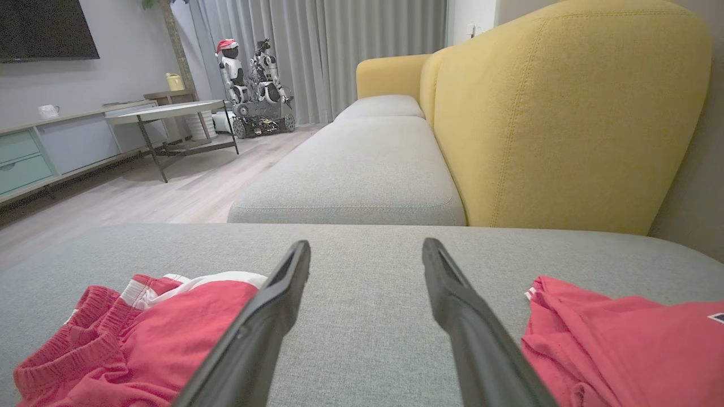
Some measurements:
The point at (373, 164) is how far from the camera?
73.3 centimetres

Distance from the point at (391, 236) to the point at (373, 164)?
37.2 centimetres

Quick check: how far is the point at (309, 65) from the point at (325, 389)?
386.2 centimetres

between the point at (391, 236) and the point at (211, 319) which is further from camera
The point at (391, 236)

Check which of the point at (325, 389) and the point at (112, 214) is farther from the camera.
The point at (112, 214)

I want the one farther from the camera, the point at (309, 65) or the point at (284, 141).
The point at (309, 65)

